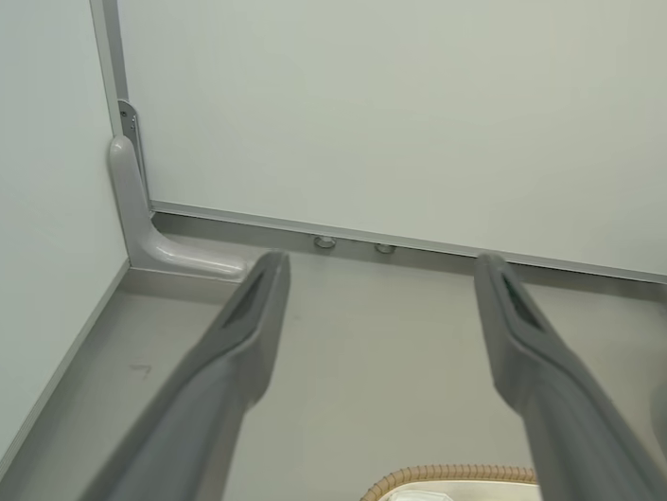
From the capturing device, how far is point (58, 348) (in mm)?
488

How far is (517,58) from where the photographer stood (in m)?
0.560

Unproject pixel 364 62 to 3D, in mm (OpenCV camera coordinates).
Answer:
(41, -240, 576)

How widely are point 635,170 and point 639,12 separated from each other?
23.1 centimetres

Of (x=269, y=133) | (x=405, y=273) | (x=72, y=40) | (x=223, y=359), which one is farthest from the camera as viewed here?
(x=405, y=273)

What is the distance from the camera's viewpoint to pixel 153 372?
601mm

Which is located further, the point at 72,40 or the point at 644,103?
the point at 644,103

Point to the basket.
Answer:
[425,477]

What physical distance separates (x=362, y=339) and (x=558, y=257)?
1.213 ft

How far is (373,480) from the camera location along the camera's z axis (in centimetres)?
52.7

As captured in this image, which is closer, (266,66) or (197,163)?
(266,66)

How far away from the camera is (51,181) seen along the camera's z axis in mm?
432

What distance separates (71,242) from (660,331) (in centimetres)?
91.1

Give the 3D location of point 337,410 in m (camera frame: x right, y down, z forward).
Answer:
(0.007, 0.203, 0.590)

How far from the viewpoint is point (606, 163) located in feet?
2.111

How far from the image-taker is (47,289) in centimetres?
45.1

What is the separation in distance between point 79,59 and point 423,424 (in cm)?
55.8

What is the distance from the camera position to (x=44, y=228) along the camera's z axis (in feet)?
1.419
